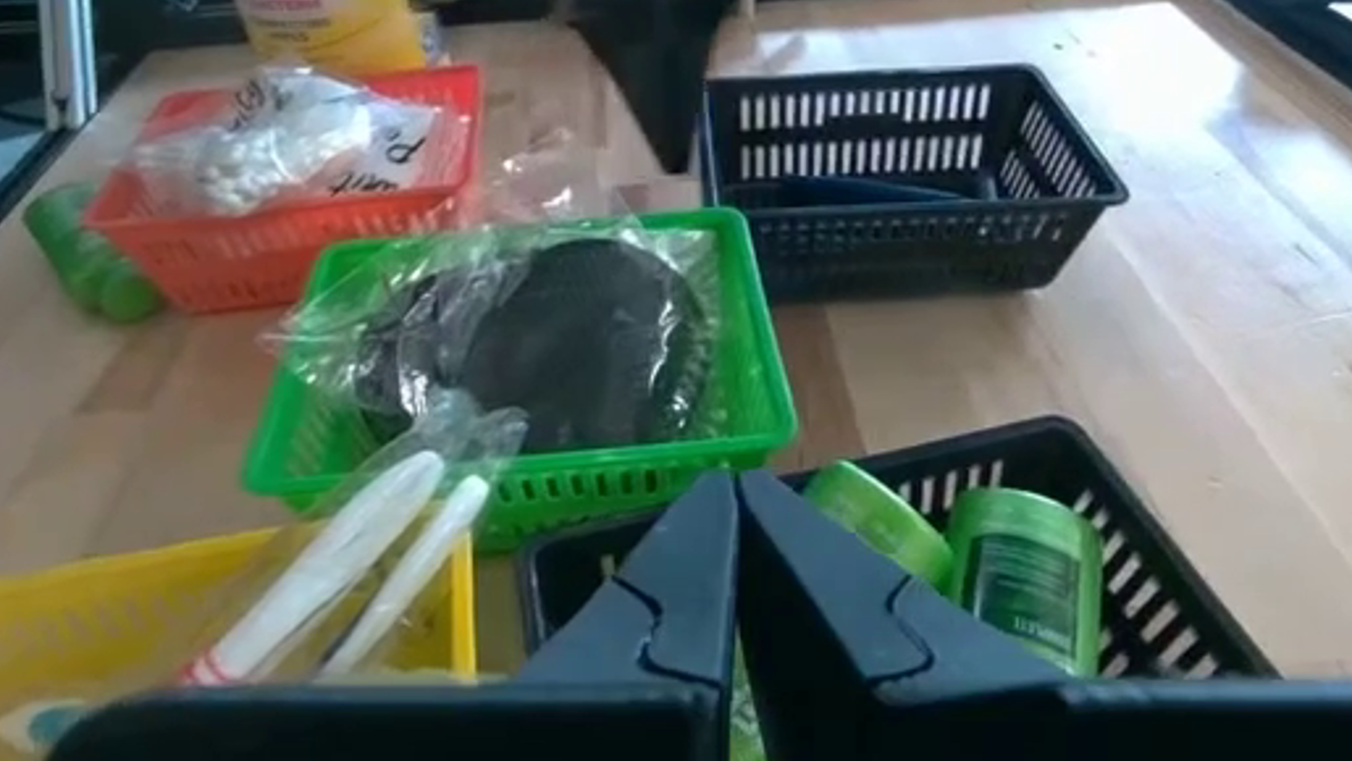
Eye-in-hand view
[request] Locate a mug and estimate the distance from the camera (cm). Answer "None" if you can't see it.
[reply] None
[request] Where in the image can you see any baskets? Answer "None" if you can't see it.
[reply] [909, 171]
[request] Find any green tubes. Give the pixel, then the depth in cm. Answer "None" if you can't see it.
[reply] [1019, 570], 20.1cm
